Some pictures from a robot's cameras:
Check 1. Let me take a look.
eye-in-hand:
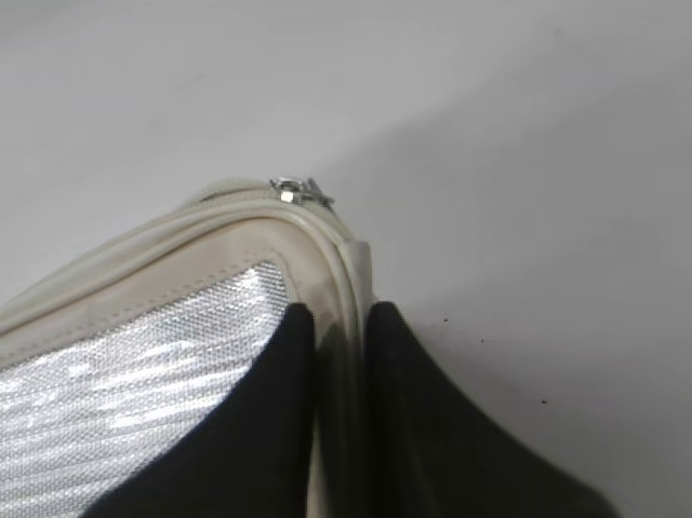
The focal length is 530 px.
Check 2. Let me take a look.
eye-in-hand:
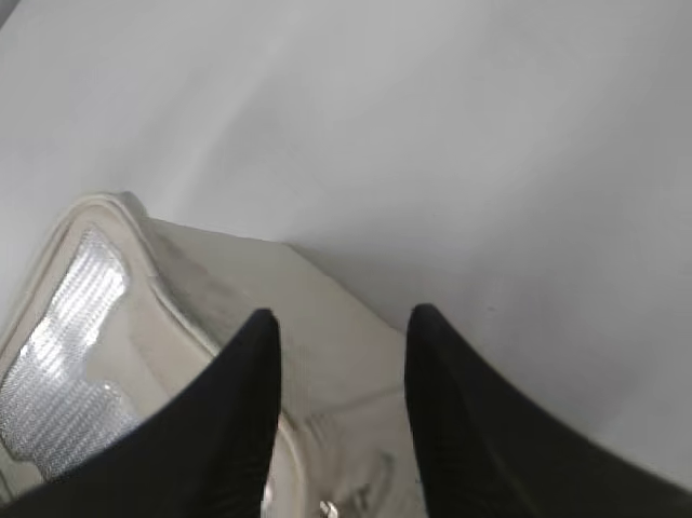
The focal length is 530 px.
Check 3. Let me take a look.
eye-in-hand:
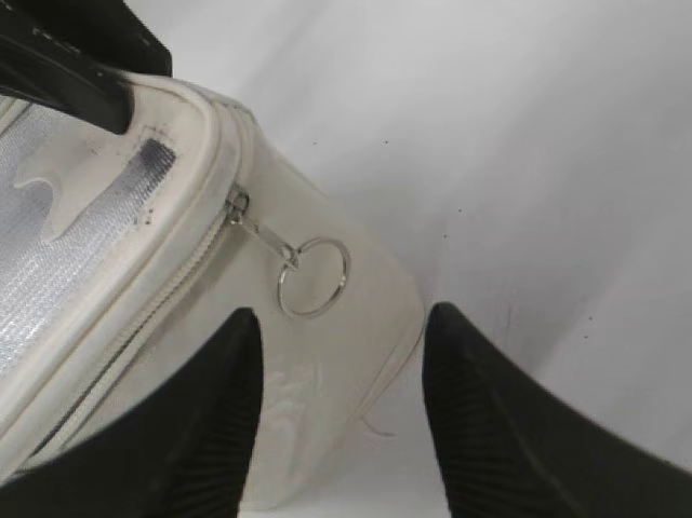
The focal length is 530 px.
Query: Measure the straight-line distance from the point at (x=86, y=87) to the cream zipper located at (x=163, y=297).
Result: 8.4 cm
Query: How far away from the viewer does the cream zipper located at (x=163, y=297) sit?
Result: 13.0 cm
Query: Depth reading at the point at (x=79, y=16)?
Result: 18.5 cm
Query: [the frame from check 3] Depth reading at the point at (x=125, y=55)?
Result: 19.4 cm
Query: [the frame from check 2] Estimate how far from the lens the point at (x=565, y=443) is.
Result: 6.9 cm
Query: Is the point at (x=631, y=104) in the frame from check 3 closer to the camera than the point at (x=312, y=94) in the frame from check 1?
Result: yes
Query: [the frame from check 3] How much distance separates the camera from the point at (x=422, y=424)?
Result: 24.2 cm
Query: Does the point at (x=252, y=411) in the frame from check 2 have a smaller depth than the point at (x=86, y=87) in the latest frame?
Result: yes
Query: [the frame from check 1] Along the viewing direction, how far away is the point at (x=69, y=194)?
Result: 37.5 cm
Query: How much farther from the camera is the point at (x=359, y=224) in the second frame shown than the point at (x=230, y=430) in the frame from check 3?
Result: 23.6 cm
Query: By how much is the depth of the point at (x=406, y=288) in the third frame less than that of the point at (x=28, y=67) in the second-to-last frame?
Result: 29.8 cm
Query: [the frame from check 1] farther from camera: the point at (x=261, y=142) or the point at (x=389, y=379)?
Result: the point at (x=261, y=142)
